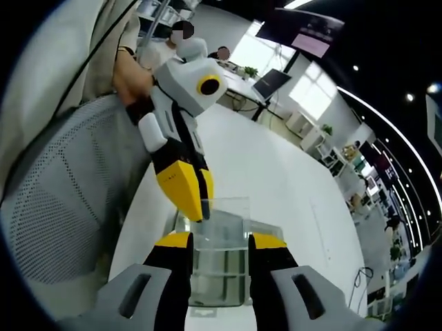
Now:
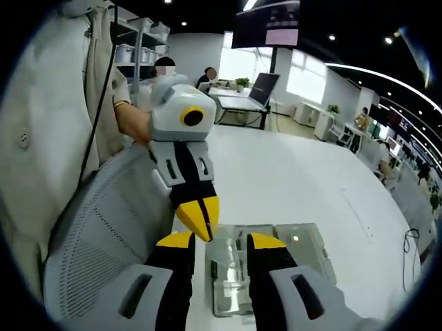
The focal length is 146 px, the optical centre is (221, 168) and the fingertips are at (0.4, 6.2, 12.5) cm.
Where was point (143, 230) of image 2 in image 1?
[107, 188]
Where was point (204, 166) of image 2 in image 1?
[196, 139]
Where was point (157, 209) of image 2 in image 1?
[128, 169]
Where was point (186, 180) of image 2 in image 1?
[182, 141]
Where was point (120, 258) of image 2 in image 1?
[76, 213]
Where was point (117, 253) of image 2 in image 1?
[74, 207]
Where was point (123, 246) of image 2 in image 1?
[80, 200]
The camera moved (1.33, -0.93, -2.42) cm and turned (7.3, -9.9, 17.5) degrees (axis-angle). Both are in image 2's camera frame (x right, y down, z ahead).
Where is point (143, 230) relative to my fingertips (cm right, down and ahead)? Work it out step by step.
Match in image 1: (107, 188)
Lens distortion: too large to triangulate
Depth by eye ≈ 23.5 cm
Right of the camera ≈ -15.1 cm
Down from the camera ≈ 12.0 cm
Offset = (right, down, depth) - fingertips = (-15.1, 12.0, 23.5) - (0.4, 6.2, 12.5) = (-15.5, 5.8, 11.0) cm
Would closing now pinch that exact spot? no
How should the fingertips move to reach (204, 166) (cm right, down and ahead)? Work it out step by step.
Match in image 1: (196, 139)
Lens distortion: too large to triangulate
Depth by eye ≈ 19.0 cm
Right of the camera = (x - centre x) × depth / focal length = (204 - 221) × 19.0 / 146 = -2.2 cm
Down from the camera = (y - centre y) × depth / focal length = (166 - 168) × 19.0 / 146 = -0.3 cm
Offset = (right, down, depth) - fingertips = (-2.2, -0.3, 19.0) - (0.4, 6.2, 12.5) = (-2.6, -6.5, 6.5) cm
Would closing now pinch that exact spot? no
